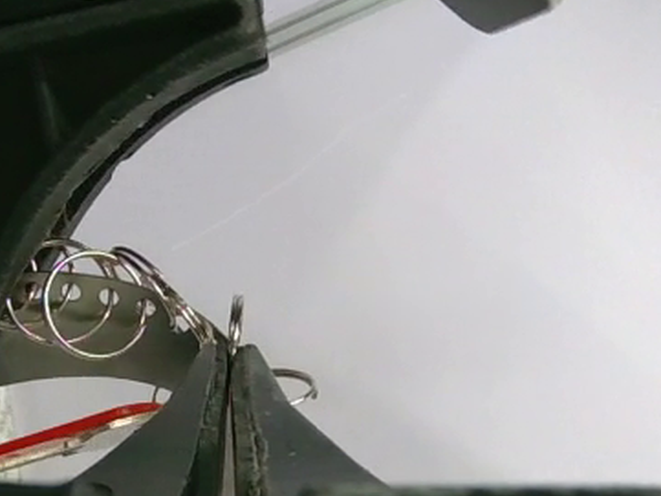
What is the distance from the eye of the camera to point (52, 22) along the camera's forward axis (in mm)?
108

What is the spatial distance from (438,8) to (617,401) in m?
0.549

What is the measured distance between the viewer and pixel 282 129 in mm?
935

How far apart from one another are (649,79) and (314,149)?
0.402 metres

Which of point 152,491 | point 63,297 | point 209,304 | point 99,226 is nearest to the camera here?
point 152,491

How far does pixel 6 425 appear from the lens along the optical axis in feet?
2.537

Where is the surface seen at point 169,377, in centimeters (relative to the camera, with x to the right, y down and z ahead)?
(-3.5, 2.8, 15.0)

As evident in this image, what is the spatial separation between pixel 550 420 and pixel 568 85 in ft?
1.352

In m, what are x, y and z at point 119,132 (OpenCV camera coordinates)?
(-0.036, -0.020, 0.118)

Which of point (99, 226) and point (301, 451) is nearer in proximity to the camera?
point (301, 451)

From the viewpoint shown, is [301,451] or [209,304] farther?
[209,304]

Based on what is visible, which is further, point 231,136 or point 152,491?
point 231,136

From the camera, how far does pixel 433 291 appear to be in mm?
813

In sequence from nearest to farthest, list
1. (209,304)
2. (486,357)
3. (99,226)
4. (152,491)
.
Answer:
1. (152,491)
2. (486,357)
3. (209,304)
4. (99,226)

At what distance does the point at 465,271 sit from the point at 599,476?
245 mm

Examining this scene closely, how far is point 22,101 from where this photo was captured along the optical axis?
11.9 cm

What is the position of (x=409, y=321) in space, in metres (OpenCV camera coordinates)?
(0.084, 0.081, 0.802)

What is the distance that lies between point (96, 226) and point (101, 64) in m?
0.846

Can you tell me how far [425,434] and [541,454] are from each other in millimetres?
111

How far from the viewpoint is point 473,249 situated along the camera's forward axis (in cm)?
82.9

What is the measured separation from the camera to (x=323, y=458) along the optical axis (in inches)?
3.42

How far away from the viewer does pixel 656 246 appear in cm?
80.9

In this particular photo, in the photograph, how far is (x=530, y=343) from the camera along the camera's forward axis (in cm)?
77.5
